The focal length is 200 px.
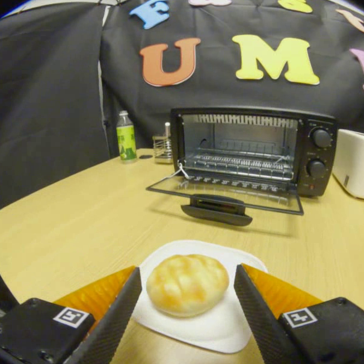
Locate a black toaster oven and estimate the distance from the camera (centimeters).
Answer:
(257, 148), 54.6 centimeters

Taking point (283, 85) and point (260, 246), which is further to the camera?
point (283, 85)

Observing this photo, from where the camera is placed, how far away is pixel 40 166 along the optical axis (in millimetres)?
771

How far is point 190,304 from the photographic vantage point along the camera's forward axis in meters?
0.127

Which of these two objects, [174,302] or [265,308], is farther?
[174,302]

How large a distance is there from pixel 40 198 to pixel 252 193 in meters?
0.565

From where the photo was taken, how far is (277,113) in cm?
30.5

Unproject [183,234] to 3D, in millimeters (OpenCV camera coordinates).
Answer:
(1, 91, 288)

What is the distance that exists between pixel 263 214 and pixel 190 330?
0.248 m

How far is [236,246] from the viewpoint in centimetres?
25.0

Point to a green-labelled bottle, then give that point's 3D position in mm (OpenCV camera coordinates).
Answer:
(125,136), at (-189, -177, 625)

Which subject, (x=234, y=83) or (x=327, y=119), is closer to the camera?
(x=327, y=119)

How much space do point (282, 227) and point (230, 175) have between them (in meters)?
0.182

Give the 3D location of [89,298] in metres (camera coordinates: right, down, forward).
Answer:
(-0.054, 0.074, 0.083)

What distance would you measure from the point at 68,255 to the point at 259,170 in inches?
16.80

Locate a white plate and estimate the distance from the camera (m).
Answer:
[221,329], 0.125 m

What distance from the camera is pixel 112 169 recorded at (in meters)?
0.641

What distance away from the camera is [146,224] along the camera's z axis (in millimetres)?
323

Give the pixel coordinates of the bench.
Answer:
(82, 226)

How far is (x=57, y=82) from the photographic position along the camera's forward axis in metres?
0.717

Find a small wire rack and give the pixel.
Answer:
[162,147]

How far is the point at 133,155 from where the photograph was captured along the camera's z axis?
667mm
